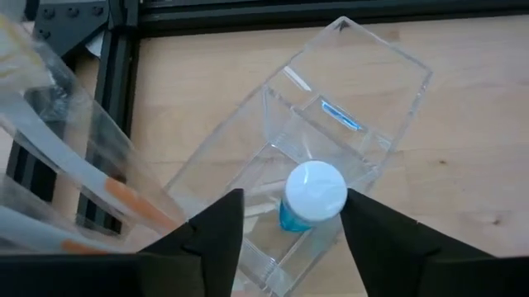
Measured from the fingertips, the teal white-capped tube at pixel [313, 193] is 1.9 centimeters away.
